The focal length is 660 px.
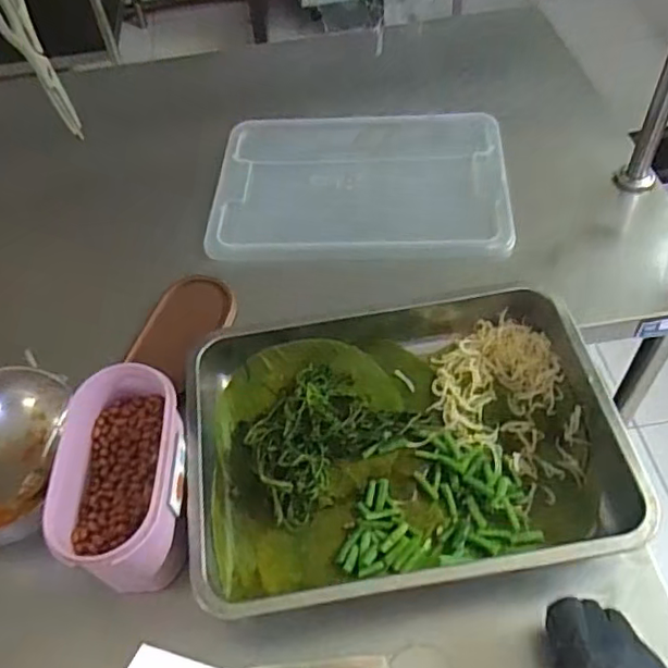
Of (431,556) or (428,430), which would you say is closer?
(431,556)

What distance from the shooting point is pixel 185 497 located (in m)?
0.585

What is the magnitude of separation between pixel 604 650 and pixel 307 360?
388mm

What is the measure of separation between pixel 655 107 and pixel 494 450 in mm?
461

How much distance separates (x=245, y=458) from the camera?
65.1 centimetres

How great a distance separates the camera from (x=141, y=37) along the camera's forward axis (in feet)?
8.172

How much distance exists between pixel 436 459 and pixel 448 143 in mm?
478

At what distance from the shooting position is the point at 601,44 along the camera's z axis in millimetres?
1931

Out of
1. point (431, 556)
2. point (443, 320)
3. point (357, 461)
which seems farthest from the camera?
point (443, 320)

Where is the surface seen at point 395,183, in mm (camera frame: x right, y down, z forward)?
(83, -203, 893)

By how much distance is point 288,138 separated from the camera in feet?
3.135

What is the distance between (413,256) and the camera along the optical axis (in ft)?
2.659

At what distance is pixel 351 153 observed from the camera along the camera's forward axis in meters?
0.933

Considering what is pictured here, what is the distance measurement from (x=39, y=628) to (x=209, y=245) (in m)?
0.469

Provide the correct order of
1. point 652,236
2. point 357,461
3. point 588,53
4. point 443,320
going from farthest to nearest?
point 588,53, point 652,236, point 443,320, point 357,461

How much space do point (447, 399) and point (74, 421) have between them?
0.361m

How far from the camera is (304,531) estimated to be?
61.4 centimetres

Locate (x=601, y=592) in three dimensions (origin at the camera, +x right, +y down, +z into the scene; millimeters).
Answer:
(226, 219, 560)

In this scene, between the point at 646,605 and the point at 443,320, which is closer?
the point at 646,605

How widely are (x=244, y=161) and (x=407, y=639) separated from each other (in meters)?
0.644

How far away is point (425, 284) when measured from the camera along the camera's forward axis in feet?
2.622

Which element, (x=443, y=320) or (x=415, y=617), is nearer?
(x=415, y=617)

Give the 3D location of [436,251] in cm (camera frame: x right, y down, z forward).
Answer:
(12.5, -10.0, 80.3)
